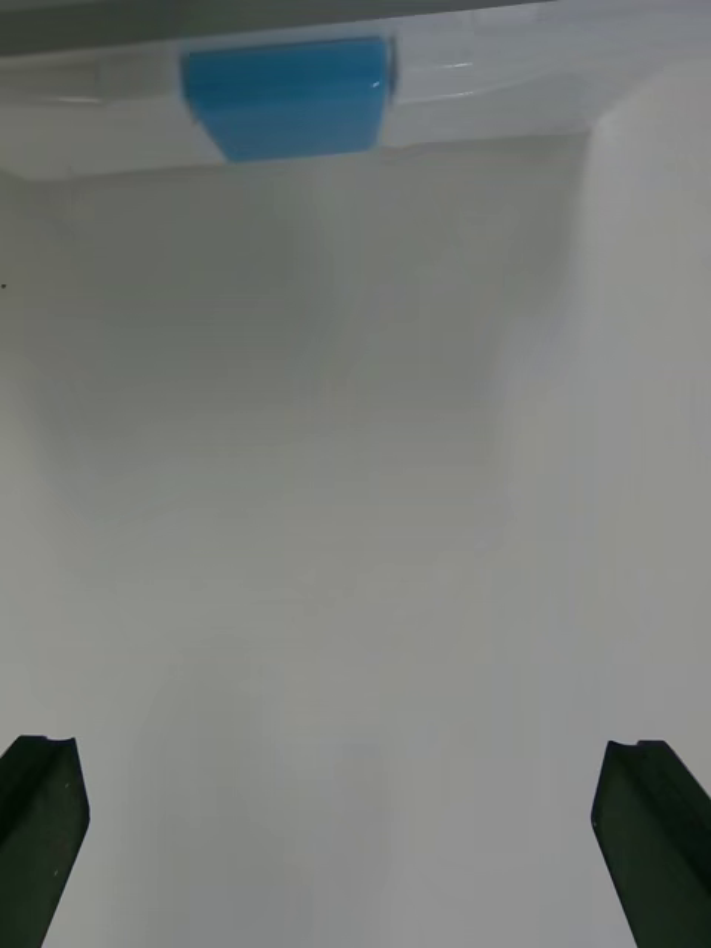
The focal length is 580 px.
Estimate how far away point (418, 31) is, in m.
0.120
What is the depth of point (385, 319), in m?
0.244
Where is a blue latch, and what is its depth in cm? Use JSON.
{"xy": [289, 91], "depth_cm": 13.7}
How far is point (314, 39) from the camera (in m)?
0.119
